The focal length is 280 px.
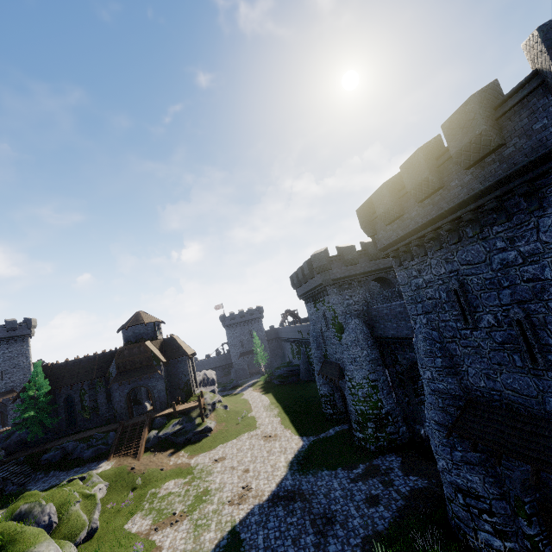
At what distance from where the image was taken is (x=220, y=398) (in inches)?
1628

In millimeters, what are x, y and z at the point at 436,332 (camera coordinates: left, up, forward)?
(-7845, -2755, 13461)

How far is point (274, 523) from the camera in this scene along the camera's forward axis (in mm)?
16266

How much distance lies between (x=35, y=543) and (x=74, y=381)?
26624mm

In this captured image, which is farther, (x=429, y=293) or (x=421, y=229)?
(x=429, y=293)

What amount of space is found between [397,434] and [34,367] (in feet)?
137

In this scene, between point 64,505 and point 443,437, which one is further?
point 64,505

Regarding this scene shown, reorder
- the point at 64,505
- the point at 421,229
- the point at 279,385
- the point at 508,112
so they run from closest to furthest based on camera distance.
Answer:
the point at 508,112, the point at 421,229, the point at 64,505, the point at 279,385

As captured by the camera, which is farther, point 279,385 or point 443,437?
point 279,385

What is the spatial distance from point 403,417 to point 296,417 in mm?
13795

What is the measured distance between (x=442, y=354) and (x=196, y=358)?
240ft

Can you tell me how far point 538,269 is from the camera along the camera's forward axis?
28.3 ft

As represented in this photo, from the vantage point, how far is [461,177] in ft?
32.8

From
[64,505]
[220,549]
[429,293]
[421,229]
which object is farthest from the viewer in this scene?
[64,505]

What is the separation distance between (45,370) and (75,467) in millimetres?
16467

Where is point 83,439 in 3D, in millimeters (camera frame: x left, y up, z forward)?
(21542, -18265, 30844)

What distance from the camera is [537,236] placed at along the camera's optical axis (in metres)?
8.46

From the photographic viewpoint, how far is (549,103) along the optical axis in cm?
715

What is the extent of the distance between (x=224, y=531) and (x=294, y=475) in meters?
6.35

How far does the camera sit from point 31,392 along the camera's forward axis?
3419 cm

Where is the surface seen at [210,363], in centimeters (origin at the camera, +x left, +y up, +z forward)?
(1731, -2327, 7338)

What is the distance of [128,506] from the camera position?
72.2 feet

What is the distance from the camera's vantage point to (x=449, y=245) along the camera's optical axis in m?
11.7
